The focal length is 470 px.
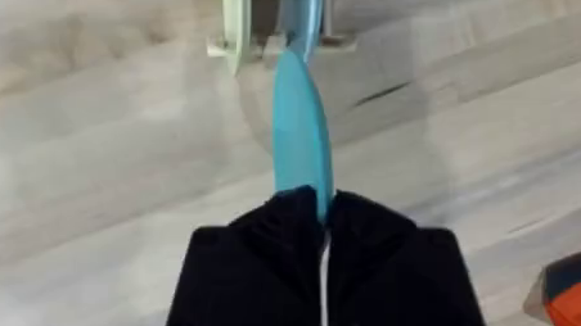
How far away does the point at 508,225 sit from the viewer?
0.454m

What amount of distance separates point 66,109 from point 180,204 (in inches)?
5.03

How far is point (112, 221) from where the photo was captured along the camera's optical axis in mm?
443

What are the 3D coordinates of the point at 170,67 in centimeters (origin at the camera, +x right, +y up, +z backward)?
(-10.4, 8.3, -41.7)

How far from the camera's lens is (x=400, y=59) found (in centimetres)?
42.1

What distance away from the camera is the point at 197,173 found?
43.6 centimetres

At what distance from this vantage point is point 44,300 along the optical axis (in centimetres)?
45.5

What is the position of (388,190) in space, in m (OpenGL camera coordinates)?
(0.094, -0.026, -0.444)

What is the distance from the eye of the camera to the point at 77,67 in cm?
41.5

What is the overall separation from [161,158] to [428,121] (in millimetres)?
248

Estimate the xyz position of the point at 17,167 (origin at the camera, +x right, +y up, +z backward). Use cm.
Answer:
(-24.1, -0.4, -43.1)

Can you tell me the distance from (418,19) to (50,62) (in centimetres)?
32.0

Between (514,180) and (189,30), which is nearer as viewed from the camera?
(189,30)

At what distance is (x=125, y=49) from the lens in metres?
0.413

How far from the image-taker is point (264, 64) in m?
0.418

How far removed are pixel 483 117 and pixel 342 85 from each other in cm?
13.8

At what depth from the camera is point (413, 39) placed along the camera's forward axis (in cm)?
41.7

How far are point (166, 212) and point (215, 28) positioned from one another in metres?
0.172

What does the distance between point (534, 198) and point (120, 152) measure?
39.5 centimetres

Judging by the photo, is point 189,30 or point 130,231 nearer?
point 189,30
